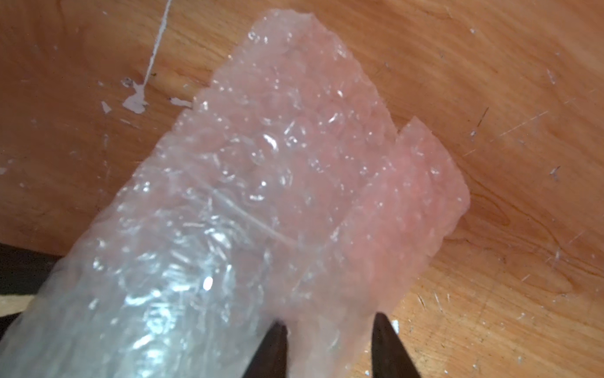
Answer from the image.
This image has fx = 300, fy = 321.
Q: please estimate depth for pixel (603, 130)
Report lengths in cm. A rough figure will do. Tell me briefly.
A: Pixel (603, 130) appears at a camera distance of 15 centimetres.
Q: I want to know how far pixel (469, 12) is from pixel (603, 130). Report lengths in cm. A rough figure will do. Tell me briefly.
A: Going straight from pixel (469, 12) to pixel (603, 130) covers 10 centimetres.
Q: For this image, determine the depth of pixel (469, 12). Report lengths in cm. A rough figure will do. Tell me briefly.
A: By my estimate, pixel (469, 12) is 14 centimetres from the camera.
